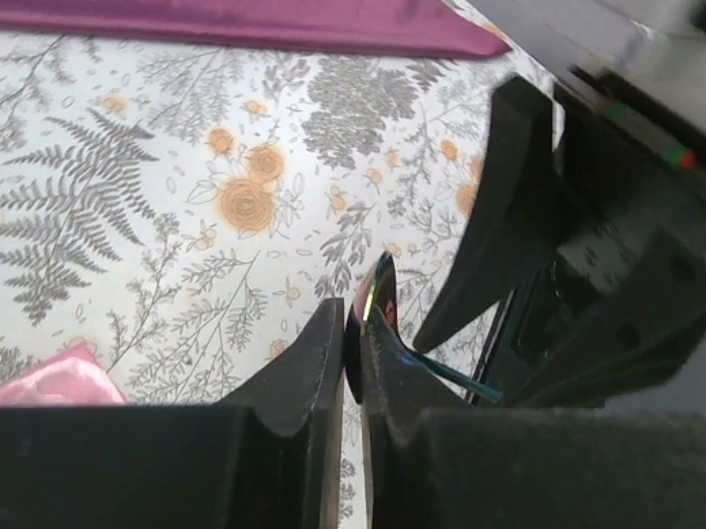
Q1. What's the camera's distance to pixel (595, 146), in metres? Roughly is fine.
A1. 0.17

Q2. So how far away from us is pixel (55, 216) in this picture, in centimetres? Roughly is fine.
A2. 35

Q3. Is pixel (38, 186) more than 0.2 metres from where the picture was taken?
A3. yes

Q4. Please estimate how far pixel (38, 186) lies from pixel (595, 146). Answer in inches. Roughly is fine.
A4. 13

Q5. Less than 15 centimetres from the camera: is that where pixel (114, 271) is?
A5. no

